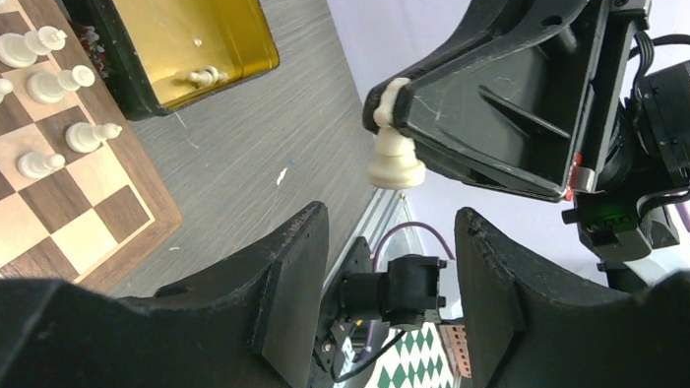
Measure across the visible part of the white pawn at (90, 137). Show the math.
Real size ≈ 3.1 cm
Edge pixels: (66, 137), (115, 137)
Apparent size = 115 − 66 = 49 px
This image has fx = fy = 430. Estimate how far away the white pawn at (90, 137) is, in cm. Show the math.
Depth = focal length × real size ÷ apparent size = 430 × 3.1 ÷ 49 = 27.2 cm
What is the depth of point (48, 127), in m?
0.26
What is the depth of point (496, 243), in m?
0.10
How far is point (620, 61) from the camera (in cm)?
17.8
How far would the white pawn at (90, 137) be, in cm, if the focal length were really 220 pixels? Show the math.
Depth = focal length × real size ÷ apparent size = 220 × 3.1 ÷ 49 = 13.9 cm
